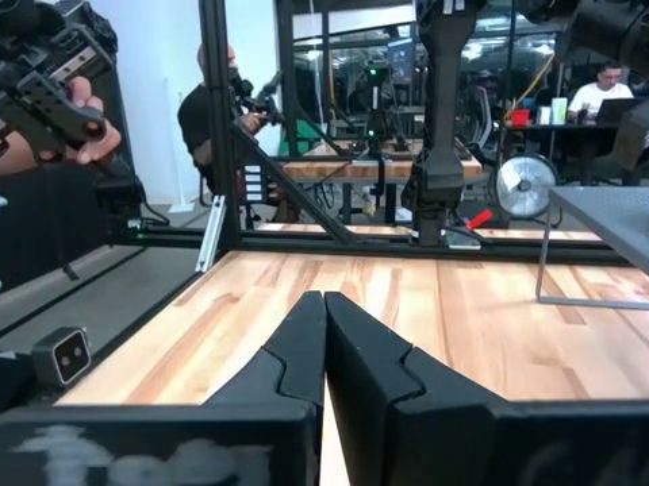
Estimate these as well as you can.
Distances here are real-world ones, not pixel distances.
Query: Can you estimate how far the spot at pixel (418, 220) is from the spot at pixel (607, 432)?
Result: Looks like 0.740 m.
Query: The spot at pixel (418, 220) vs the spot at pixel (92, 269): is the first one nearer the camera? Reply YES or NO.
Result: YES
Query: Find the real distance, not the image one, between the spot at pixel (594, 343) and the spot at pixel (135, 263).
Result: Looks like 3.163 m.
Query: I'm trying to figure out if the spot at pixel (135, 263) or the spot at pixel (594, 343) is closer to the camera. Which?
Result: The spot at pixel (594, 343) sits closer.
Query: What depth does the camera see the spot at pixel (325, 172) at?
Result: Maybe 1.764 m.
Query: Need to know if the spot at pixel (588, 242) is further from the camera than the spot at pixel (607, 432). Reply YES or NO.
Result: YES
Query: The spot at pixel (92, 269) is how far from the spot at pixel (325, 172)?
Result: That's roughly 2.168 m.
